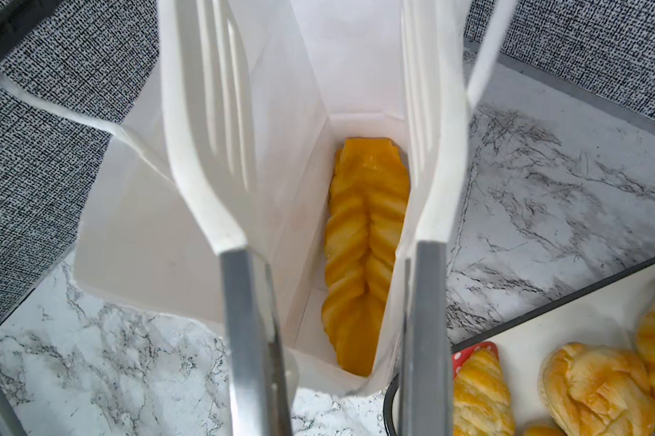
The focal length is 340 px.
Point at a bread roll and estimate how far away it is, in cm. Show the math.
Location: (595, 396)
Edge pixels: (559, 426), (646, 371)
Apparent span = √((646 − 559)² + (426 − 371)²) = 103 px
True span ≈ 8.4 cm
Depth = focal length × true span / apparent span = 340 × 8.4 / 103 = 27.7 cm
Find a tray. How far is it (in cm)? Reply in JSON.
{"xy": [595, 316], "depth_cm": 32.9}
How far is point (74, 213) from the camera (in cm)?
51.5
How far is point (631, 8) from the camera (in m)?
0.358
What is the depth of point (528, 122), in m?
0.420
